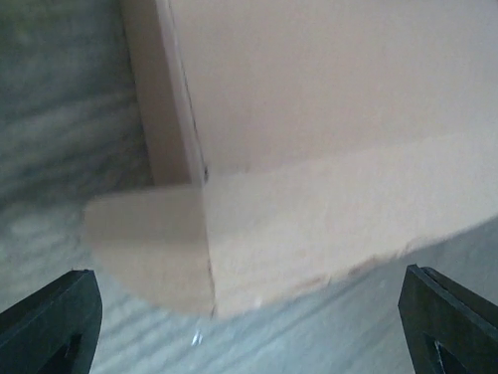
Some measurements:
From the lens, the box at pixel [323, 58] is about 19.6cm away.
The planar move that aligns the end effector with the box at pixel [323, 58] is 3.7cm to the right and 3.1cm up.
